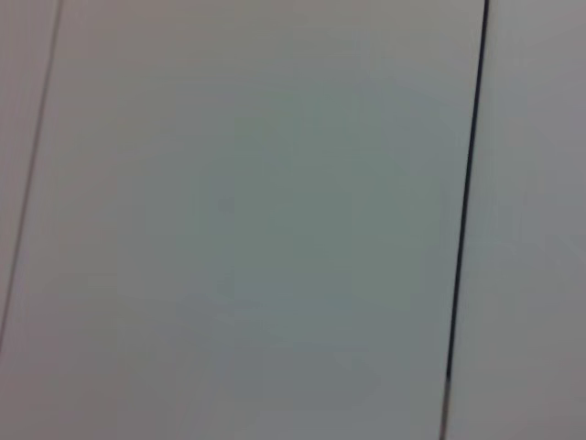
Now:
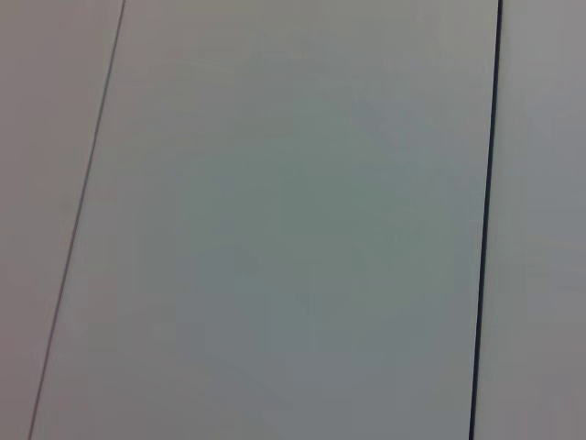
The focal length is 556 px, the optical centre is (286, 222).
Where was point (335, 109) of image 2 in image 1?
[313, 13]
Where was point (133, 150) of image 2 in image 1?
[90, 56]
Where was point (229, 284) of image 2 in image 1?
[195, 204]
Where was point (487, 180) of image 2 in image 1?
[474, 94]
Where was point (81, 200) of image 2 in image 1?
[35, 111]
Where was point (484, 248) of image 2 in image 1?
[466, 168]
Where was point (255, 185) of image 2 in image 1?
[224, 97]
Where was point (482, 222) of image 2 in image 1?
[465, 140]
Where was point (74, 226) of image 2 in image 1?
[28, 140]
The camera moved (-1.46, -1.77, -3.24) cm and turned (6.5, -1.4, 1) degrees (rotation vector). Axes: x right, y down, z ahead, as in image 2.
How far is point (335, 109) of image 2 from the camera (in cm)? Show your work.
Same point in image 1: (313, 13)
Lens distortion: small
With the camera's turn undone = (313, 13) rotated by (-6.5, 1.4, -1) degrees = (322, 82)
Parallax in y = 82 − 109 = -27 px
Pixels from centre = 82 − 222 = -140 px
Depth = (focal length × move down − pixels from centre × move ahead) ÷ parallax = (556 × (-1.77) − (-140) × (-3.24)) ÷ (-27) = (-984.12 − 453.6) ÷ (-27) = -1437.72 ÷ (-27) = 53.2 cm
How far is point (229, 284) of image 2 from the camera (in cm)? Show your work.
Same point in image 1: (195, 204)
Lens distortion: small
With the camera's turn undone = (195, 204) rotated by (-6.5, 1.4, -1) degrees = (209, 269)
Parallax in x = 209 − 229 = -20 px
Pixels from centre = 209 − 286 = -77 px
Depth = (focal length × move right − pixels from centre × move ahead) ÷ parallax = (556 × (-1.46) − (-77) × (-3.24)) ÷ (-20) = (-811.76 − 249.48) ÷ (-20) = -1061.24 ÷ (-20) = 53.1 cm
